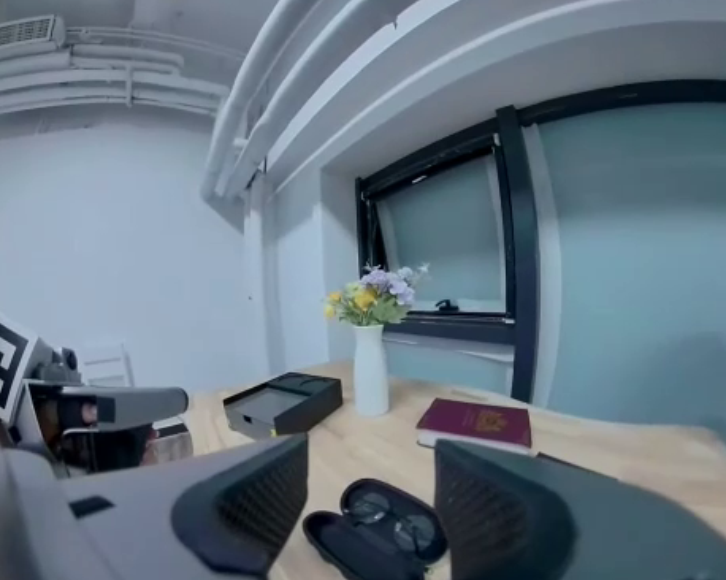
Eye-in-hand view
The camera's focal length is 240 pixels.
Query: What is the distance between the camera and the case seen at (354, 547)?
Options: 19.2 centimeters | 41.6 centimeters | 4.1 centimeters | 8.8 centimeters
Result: 19.2 centimeters
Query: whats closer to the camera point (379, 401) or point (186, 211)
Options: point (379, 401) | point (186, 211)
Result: point (379, 401)
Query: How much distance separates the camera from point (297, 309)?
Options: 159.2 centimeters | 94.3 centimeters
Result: 159.2 centimeters
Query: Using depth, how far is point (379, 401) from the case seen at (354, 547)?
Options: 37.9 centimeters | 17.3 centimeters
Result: 37.9 centimeters
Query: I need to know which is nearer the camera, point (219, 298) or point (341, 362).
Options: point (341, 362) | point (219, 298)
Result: point (341, 362)
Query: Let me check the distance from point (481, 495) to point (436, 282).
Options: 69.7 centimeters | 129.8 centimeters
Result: 129.8 centimeters
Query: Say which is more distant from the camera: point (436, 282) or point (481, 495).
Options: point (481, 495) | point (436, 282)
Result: point (436, 282)
